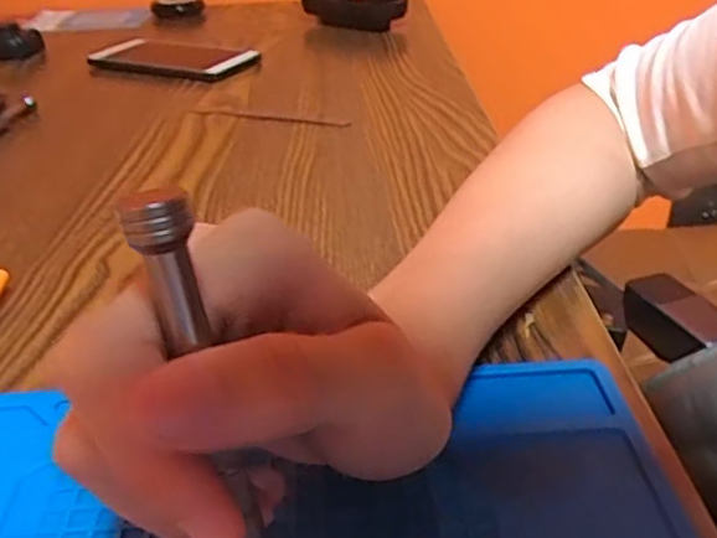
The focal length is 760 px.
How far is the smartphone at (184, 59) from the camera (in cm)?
64.4
